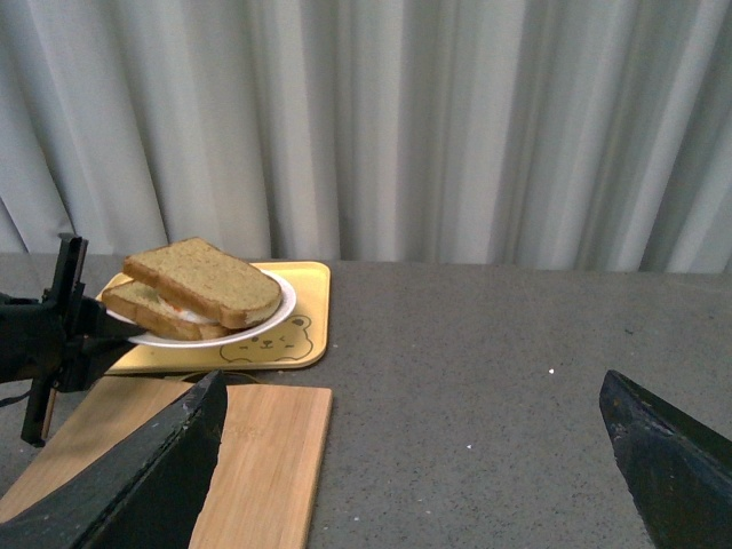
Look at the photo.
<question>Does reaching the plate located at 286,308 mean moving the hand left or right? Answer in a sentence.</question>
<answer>To line up with the plate located at 286,308, the gripper must shift left.</answer>
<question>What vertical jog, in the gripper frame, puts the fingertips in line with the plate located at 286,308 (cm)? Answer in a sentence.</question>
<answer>The TCP, moving up or down in the gripper's own frame to center on the plate located at 286,308, needs to go 21.1 cm down.</answer>
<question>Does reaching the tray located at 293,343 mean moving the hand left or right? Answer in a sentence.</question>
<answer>To line up with the tray located at 293,343, the gripper must shift left.</answer>
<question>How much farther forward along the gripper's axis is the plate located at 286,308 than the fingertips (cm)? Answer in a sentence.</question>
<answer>For the fingertips to be even with the plate located at 286,308, the arm must advance 34.7 cm.</answer>
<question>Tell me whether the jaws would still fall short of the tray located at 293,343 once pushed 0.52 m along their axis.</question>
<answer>No</answer>
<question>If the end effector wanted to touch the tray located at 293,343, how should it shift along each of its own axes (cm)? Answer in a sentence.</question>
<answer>In gripper coordinates, the offset from the fingertips to the tray located at 293,343 is 9.5 cm left, 26.4 cm down and 35.1 cm forward.</answer>
